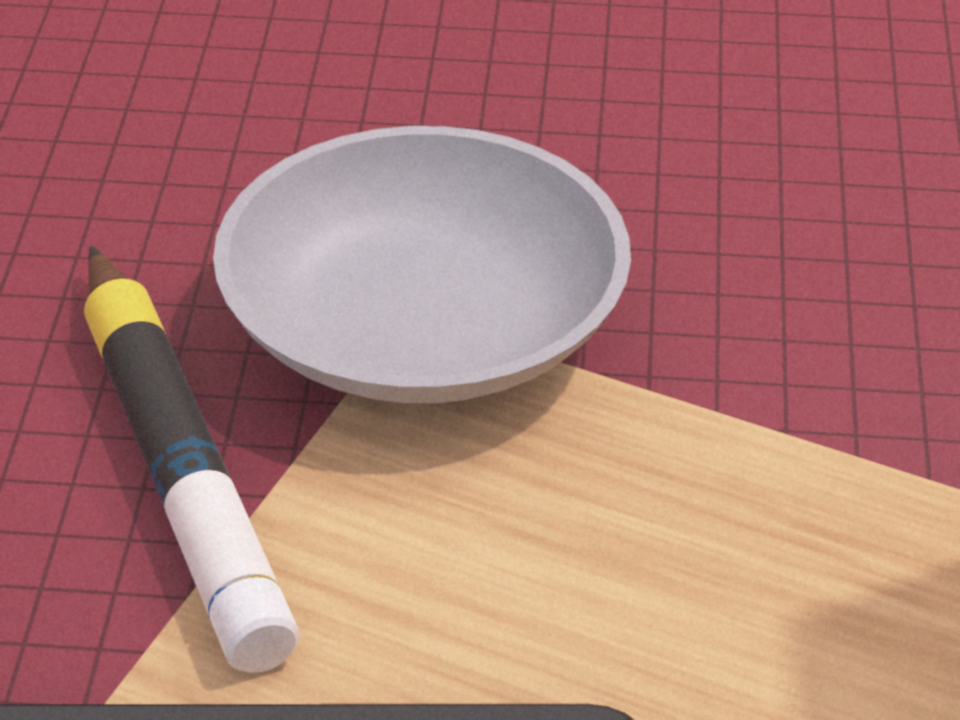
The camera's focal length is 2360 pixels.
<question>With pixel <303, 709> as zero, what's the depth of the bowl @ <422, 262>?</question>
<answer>approximately 9.6 centimetres</answer>
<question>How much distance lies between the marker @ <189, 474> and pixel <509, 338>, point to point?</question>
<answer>approximately 7.7 centimetres</answer>
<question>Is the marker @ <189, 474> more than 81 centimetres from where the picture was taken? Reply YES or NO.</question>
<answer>NO</answer>
